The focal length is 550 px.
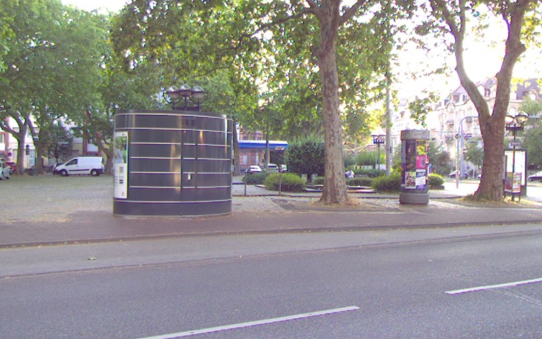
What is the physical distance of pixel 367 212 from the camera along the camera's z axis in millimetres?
16628

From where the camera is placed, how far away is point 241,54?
2639cm

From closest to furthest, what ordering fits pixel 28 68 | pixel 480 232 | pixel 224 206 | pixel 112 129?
pixel 480 232
pixel 112 129
pixel 224 206
pixel 28 68

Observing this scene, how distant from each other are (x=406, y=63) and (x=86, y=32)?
22277 mm

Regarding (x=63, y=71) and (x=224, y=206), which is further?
(x=63, y=71)

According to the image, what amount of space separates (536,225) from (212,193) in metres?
8.87

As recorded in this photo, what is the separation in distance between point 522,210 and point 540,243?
23.0 feet

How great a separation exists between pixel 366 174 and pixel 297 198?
49.7 ft

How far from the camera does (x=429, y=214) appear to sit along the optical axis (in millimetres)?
16543

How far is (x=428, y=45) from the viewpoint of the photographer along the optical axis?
108 ft

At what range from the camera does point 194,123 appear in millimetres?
14695

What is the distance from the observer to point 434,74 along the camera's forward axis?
32.2 metres

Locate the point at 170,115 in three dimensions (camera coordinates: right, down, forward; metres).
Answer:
(-2.64, -1.36, 14.42)

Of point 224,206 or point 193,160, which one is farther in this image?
point 224,206

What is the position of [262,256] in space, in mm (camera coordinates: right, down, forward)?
(-159, 1489, 9921)

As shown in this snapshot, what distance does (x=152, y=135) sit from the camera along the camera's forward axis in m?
14.4

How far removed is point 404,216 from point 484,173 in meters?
9.18

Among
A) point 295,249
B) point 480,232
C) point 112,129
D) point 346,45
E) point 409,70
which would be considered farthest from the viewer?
point 409,70

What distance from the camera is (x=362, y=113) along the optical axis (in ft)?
197

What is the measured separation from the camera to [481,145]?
23.6 metres

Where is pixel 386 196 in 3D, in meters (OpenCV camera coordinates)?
(4.80, 1.09, 23.35)

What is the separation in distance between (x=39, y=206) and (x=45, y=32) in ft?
90.5

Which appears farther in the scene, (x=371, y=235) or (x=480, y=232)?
(x=480, y=232)
